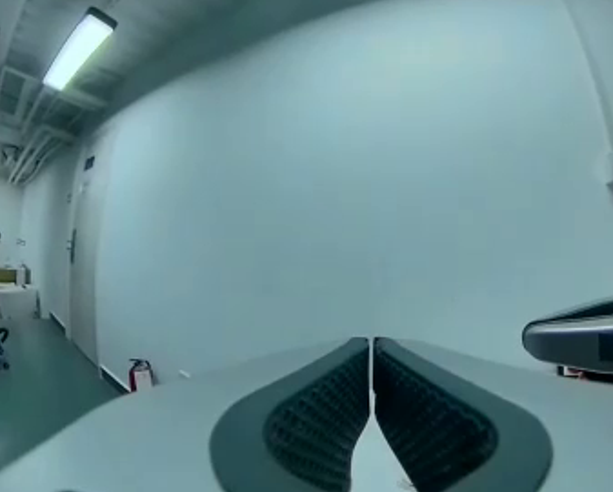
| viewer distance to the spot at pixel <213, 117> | 4.5 ft. |
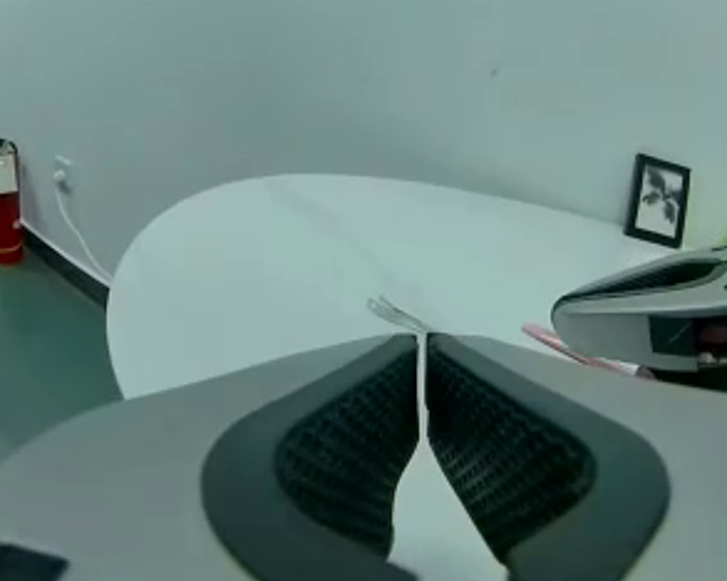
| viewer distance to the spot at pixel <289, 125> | 2.4 ft. |
